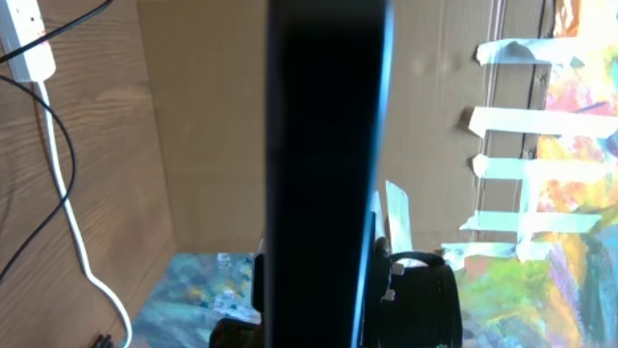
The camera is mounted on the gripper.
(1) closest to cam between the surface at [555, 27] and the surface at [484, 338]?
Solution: The surface at [555, 27] is closest.
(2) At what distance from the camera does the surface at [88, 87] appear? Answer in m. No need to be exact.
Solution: It's roughly 0.68 m from the lens.
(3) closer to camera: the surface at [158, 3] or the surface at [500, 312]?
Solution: Pretty sure it's the surface at [158, 3].
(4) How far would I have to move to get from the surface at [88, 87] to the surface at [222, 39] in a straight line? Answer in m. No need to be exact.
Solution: About 0.33 m apart.
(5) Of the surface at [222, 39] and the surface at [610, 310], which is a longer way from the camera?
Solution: The surface at [610, 310] is farther.
